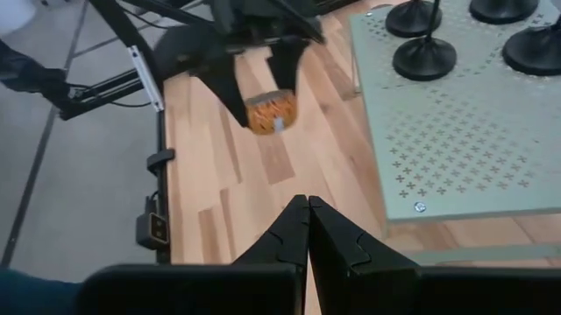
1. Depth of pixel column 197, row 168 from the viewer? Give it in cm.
Relative to the camera, pixel column 197, row 168 sits at a depth of 54.1 cm.
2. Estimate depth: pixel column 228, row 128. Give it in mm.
Along the camera's viewing axis, pixel column 228, row 128 is 577 mm out.
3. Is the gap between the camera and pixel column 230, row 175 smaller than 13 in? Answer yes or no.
no
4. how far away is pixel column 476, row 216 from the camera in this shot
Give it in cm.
From the lens, pixel column 476, row 216 is about 23.9 cm away.
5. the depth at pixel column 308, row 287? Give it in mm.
Pixel column 308, row 287 appears at a camera distance of 381 mm.
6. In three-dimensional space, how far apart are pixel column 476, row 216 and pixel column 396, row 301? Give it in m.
In the real scene, pixel column 476, row 216 and pixel column 396, row 301 are separated by 0.250 m, point to point.
